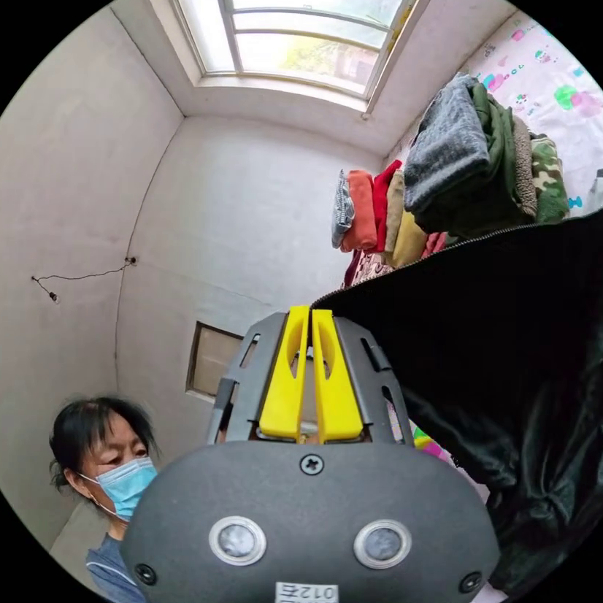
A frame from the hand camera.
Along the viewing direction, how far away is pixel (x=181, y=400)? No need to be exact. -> The camera sees pixel (x=181, y=400) at a depth of 89 inches.
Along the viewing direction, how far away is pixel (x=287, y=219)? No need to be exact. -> The camera sees pixel (x=287, y=219) at a depth of 85 inches.
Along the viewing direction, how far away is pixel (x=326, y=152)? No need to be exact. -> The camera sees pixel (x=326, y=152) at a depth of 83 inches.
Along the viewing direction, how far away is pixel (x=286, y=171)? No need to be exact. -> The camera sees pixel (x=286, y=171) at a depth of 83 inches.
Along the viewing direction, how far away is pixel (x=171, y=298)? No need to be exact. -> The camera sees pixel (x=171, y=298) at a depth of 85 inches.
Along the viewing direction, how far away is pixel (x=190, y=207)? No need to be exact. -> The camera sees pixel (x=190, y=207) at a depth of 82 inches.
